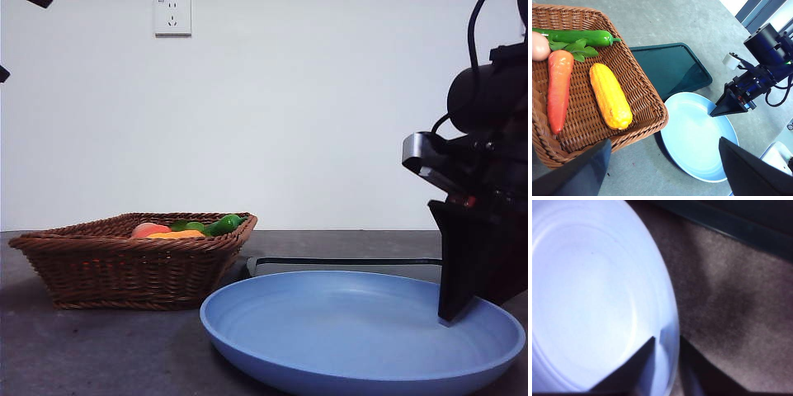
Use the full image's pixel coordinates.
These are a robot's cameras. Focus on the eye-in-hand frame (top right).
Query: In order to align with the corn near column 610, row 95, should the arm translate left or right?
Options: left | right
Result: left
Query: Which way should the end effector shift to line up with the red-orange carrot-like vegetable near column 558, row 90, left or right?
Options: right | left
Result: left
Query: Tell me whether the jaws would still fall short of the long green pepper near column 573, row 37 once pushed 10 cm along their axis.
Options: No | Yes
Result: Yes
